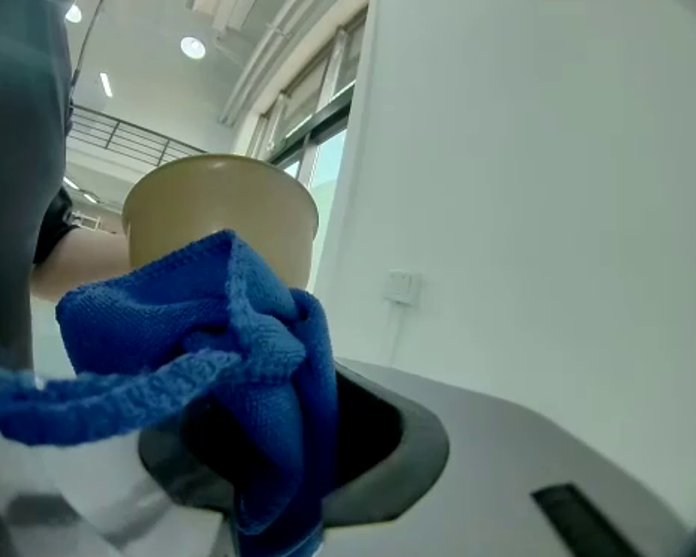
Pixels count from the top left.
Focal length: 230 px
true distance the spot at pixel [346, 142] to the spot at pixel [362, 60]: 77.6 centimeters.
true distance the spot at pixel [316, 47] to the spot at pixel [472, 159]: 308.0 centimeters.
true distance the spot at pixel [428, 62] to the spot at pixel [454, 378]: 112.3 centimeters.
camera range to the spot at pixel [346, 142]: 96.6 centimeters.
